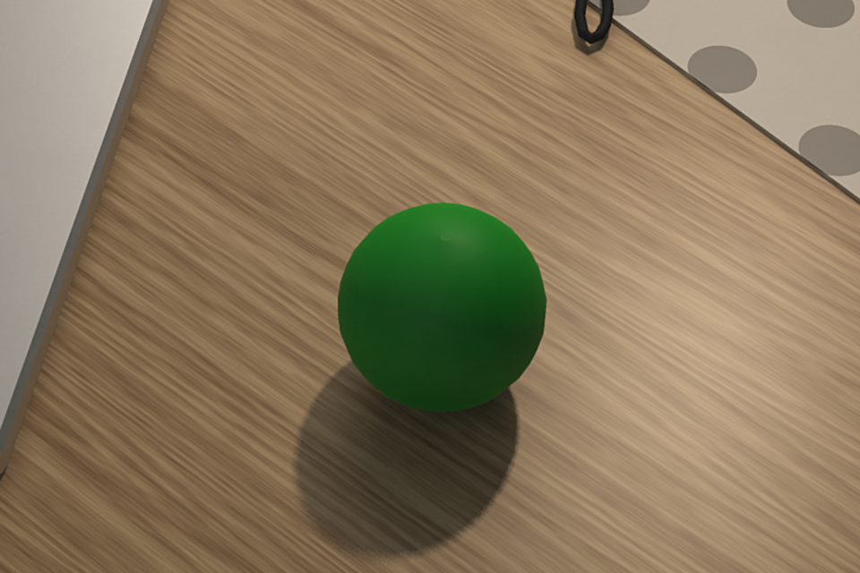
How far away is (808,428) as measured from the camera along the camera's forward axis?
0.613 meters

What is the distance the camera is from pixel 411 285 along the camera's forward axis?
574mm

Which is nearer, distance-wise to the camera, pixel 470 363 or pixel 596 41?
pixel 470 363

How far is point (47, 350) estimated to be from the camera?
620 mm

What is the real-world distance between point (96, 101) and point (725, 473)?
0.222m

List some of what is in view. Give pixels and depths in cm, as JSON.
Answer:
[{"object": "ball", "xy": [442, 307], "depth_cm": 57.2}]

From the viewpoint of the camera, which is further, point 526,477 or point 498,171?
point 498,171

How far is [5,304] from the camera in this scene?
24.31 inches

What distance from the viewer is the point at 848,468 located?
60.4 centimetres

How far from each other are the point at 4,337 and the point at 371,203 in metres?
0.120

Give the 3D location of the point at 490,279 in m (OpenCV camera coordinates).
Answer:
(0.016, -0.002, 0.576)

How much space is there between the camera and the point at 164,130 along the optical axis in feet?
2.235

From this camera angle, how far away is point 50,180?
0.649m

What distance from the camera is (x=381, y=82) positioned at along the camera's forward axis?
2.289 ft

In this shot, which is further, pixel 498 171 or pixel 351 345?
pixel 498 171

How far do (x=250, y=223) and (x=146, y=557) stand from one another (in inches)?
4.76

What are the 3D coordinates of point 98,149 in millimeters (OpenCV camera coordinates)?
(-99, -41, 658)

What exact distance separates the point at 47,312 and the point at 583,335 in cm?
15.2
